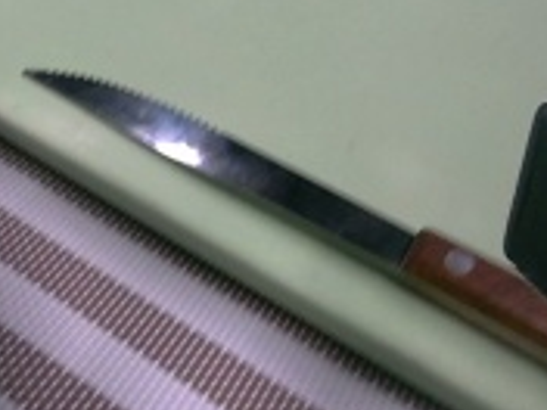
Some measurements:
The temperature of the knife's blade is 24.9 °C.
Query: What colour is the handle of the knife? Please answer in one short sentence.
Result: The handle of the knife is reddish brown.
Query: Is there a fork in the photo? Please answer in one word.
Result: No
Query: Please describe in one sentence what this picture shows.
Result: A serrated knife with a riveted brown handle lies on a pale green surface beside a striped woven material, with part of a dark object visible at the right edge.
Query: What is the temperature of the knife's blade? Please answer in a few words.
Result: 24.9 °C
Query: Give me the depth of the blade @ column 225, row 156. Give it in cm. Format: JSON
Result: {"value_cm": 17.0}
